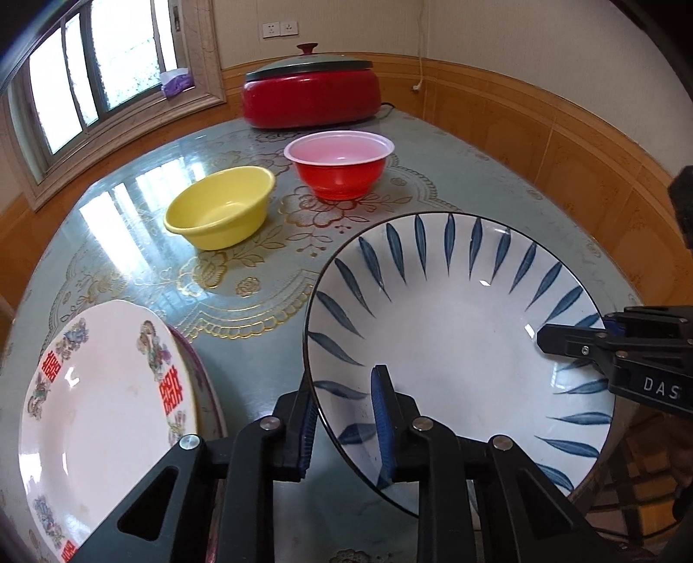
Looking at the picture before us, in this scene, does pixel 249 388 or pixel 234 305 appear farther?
pixel 234 305

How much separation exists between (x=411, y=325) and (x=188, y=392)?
13.3 centimetres

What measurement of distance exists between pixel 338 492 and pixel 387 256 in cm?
14.2

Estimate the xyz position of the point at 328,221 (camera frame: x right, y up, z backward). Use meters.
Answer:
(-0.016, 0.078, -0.253)

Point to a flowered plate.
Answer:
(100,412)

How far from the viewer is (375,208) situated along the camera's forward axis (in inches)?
10.48

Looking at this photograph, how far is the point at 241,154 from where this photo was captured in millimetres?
390

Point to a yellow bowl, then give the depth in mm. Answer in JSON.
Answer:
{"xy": [221, 208], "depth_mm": 268}

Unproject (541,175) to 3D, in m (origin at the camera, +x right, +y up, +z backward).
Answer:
(0.820, 0.528, -0.792)

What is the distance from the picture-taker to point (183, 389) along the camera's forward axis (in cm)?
10.1

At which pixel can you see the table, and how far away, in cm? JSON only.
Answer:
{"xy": [260, 269], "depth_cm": 21.7}

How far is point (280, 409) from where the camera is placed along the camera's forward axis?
87 mm

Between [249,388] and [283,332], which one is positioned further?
[283,332]

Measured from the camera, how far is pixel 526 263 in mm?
153

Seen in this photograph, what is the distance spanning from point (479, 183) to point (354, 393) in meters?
0.333

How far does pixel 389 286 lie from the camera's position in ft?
0.542

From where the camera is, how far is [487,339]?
0.521ft

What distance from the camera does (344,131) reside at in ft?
0.932

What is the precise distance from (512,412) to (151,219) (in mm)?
446

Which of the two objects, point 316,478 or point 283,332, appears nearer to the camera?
point 316,478
